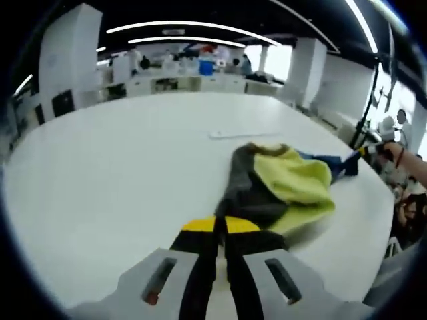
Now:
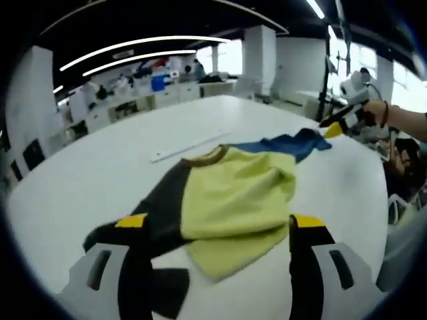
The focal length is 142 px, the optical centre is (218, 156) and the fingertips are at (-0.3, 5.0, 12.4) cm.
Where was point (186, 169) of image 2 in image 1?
[251, 153]
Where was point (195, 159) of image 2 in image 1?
[262, 147]
